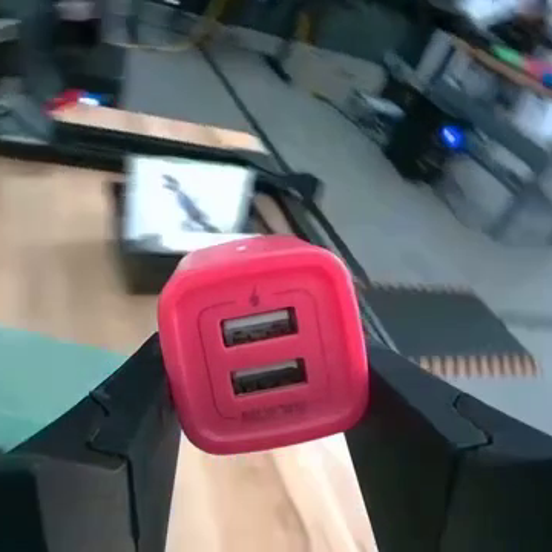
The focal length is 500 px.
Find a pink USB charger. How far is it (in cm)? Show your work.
Position in the image: (259, 313)
Opposite edges: (164, 362), (359, 323)
Size in the image = √((359 - 164)² + (362 - 323)²) = 199 px
True size ≈ 3.4 cm
Distance = focal length × true size / size in the image = 500 × 3.4 / 199 = 8.5 cm
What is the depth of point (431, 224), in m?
2.84
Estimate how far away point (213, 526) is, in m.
0.30
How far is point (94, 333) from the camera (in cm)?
38.8
